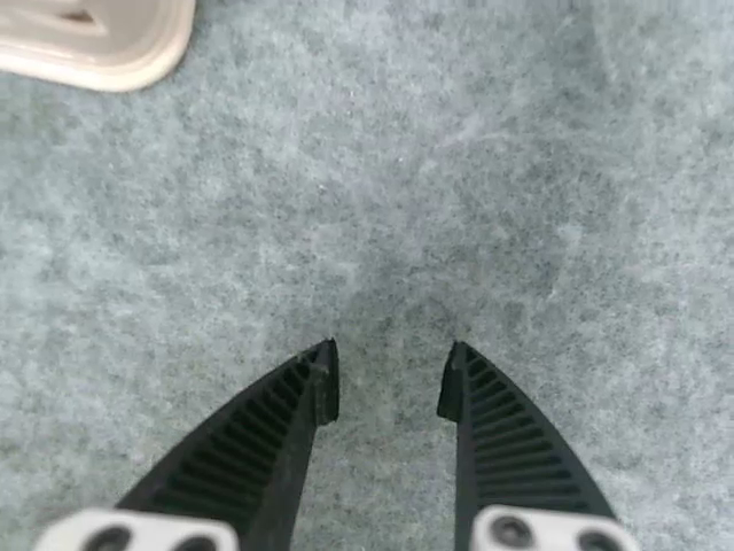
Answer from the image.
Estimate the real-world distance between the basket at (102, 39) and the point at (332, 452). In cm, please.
around 10.8 cm
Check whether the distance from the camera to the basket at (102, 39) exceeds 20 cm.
no
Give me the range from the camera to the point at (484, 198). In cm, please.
around 13.7 cm
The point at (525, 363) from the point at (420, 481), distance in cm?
around 4.3 cm
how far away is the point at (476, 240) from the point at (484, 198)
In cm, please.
around 1.1 cm
